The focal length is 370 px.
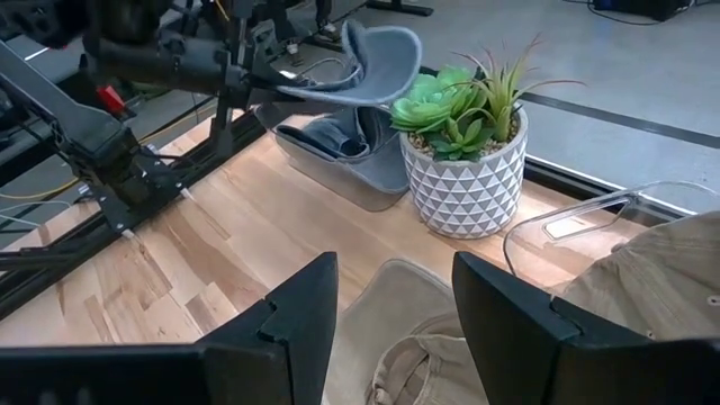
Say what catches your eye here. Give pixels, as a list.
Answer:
- clear bin (336, 169)

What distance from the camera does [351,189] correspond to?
51.5 cm

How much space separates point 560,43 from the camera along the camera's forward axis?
216.9 centimetres

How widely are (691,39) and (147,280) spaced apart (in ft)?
8.582

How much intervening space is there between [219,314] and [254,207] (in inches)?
6.96

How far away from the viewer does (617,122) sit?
1.615 metres

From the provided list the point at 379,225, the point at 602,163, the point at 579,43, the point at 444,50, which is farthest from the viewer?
the point at 444,50

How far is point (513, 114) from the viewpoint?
14.29 inches

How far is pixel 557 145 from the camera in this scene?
1601 millimetres

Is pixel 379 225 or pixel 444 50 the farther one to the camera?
pixel 444 50

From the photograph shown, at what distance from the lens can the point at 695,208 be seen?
380 mm

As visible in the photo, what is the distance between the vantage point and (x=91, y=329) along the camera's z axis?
0.476 m

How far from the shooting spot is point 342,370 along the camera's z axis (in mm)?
356

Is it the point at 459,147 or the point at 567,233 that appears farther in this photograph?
the point at 567,233

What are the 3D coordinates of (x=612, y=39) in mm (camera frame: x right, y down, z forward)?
(1413, -934, 2066)

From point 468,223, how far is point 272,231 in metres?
0.271

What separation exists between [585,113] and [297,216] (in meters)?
1.687

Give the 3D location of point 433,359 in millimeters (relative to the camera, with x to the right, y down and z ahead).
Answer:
(61, 141, 328)
